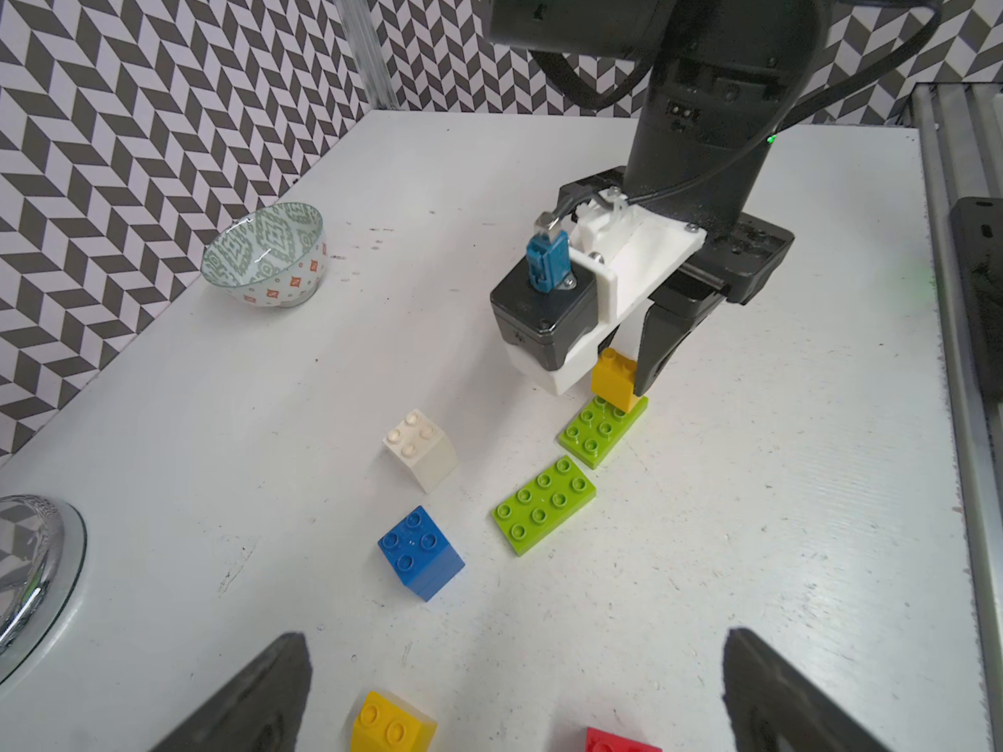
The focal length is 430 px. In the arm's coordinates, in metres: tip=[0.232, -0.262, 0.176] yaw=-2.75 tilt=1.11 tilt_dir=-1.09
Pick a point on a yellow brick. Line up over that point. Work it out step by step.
Yellow brick: pixel (619, 396)
Spot straight below the gripper: (545, 692)
Offset right in the picture ≈ 0.064 m
Offset up in the picture ≈ 0.151 m
Picture right, in the arm's axes = (cos(yaw), sin(yaw)) = (cos(-2.75), sin(-2.75)) = (-0.924, -0.382)
Picture up, in the arm's axes = (-sin(yaw), cos(yaw)) = (0.382, -0.924)
Move = offset right × picture right + offset up × picture up = 0.064 × (-0.924, -0.382) + 0.151 × (0.382, -0.924) = (-0.001, -0.164) m
Goal = tip + move = (0.232, -0.262) + (-0.001, -0.164) = (0.231, -0.426) m
Distance to move = √((-0.001)² + (-0.164)²) = 0.164 m
Already lined up (within 0.02 m)? 0.164 ≥ 0.02, so no
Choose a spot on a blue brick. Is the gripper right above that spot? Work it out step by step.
Blue brick: pixel (424, 558)
Spot straight below the gripper: (545, 692)
Offset right in the picture ≈ -0.058 m
Offset up in the picture ≈ 0.055 m
Picture right, in the arm's axes = (cos(yaw), sin(yaw)) = (cos(-2.75), sin(-2.75)) = (-0.924, -0.382)
Picture up, in the arm's axes = (-sin(yaw), cos(yaw)) = (0.382, -0.924)
Move = offset right × picture right + offset up × picture up = -0.058 × (-0.924, -0.382) + 0.055 × (0.382, -0.924) = (0.075, -0.029) m
Goal = tip + move = (0.232, -0.262) + (0.075, -0.029) = (0.307, -0.291) m
Distance to move = √(0.075² + (-0.029)²) = 0.080 m
Lined up (within 0.02 m)? 0.080 ≥ 0.02, so no
